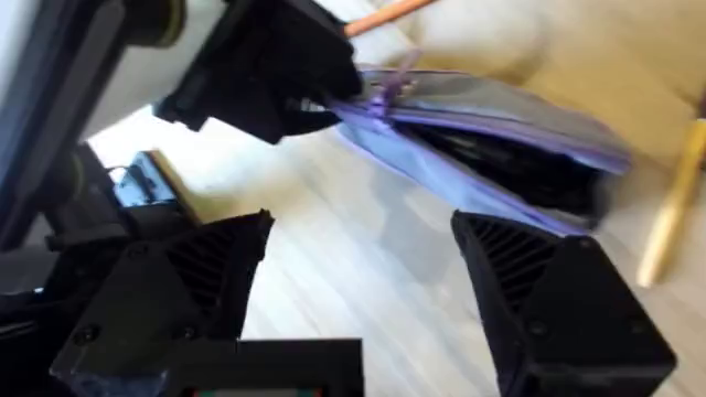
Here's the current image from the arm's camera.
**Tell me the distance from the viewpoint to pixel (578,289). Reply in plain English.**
Somewhere near 4.7 in.

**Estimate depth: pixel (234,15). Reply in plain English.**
7.5 in, roughly.

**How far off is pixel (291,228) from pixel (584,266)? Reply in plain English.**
About 12.3 in.

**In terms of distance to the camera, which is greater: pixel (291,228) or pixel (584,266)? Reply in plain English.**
Pixel (291,228) is the farther one.

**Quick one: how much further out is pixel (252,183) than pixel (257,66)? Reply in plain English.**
My estimate is 8.0 in.

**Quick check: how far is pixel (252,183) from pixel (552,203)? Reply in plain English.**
Looks like 11.3 in.

